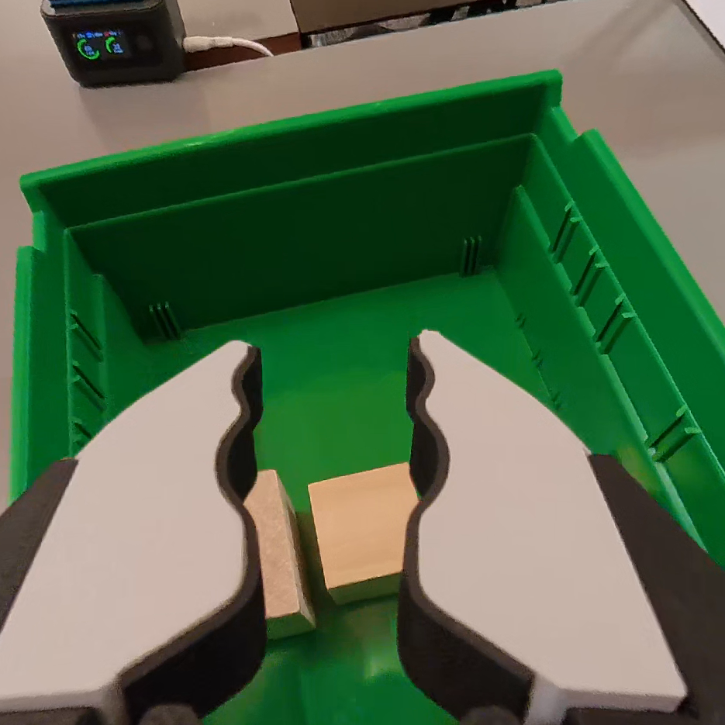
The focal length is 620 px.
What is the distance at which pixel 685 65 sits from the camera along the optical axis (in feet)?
1.35

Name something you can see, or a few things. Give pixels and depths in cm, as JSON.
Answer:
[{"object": "small dark charger box", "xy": [108, 2], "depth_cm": 38.0}, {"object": "green bin", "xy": [297, 163], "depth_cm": 25.6}, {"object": "narrow block", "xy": [281, 558], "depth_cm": 20.7}, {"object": "squarer block", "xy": [357, 526], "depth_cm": 22.1}]

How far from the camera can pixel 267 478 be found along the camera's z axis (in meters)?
0.22

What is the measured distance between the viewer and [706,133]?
38.2 centimetres

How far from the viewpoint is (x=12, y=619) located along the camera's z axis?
6.7 cm

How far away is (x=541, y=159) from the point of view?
0.27 meters

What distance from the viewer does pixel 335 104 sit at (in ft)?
1.32

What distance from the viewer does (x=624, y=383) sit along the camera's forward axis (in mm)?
238

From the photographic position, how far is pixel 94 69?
405 mm
